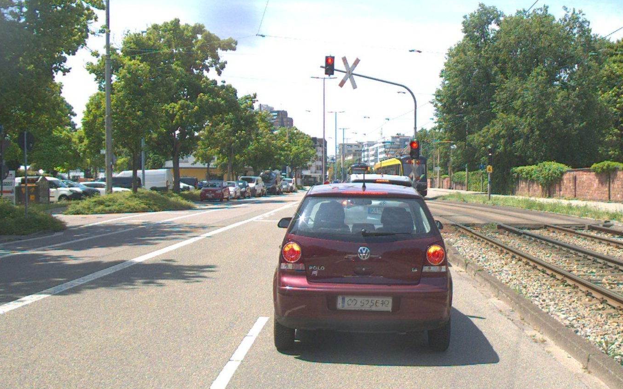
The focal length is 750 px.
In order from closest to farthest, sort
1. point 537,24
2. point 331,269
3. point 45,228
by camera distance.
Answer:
point 331,269 < point 45,228 < point 537,24

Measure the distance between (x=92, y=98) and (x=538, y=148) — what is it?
1550 inches

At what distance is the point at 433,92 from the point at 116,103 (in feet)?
140

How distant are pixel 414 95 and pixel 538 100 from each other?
39201mm

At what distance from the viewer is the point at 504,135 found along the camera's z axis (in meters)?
68.5

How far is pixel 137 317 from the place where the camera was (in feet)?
27.3

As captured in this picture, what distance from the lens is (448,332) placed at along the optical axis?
6.54 metres

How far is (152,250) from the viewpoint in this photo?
15902mm

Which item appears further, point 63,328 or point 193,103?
point 193,103

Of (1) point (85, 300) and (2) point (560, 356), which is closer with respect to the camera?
(2) point (560, 356)

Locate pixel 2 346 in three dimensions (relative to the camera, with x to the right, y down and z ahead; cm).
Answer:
(-274, 129, 689)

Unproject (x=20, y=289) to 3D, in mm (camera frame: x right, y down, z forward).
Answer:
(-3909, 1223, 10422)

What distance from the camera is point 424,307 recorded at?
6223mm

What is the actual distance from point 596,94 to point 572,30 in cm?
691

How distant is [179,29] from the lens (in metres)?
51.5

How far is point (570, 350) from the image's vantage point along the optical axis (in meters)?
6.93

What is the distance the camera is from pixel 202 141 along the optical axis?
208 ft

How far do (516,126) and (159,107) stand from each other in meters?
34.6

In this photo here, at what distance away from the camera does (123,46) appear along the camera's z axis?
4335 cm

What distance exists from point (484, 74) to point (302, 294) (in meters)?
68.8

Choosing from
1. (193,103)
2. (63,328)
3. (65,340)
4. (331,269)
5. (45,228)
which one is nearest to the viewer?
(331,269)

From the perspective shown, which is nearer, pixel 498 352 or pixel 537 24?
pixel 498 352

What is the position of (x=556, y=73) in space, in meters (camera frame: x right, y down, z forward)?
(23.96, -11.29, 71.09)
